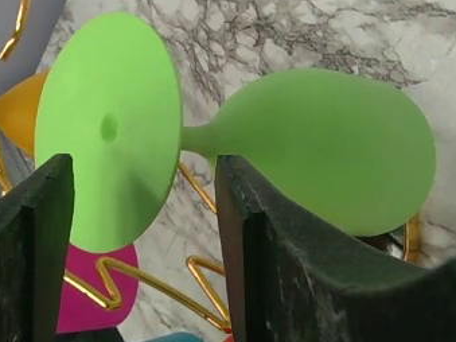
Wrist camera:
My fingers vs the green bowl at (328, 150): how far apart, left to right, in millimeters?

right: 72

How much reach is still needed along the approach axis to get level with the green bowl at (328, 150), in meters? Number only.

0.037

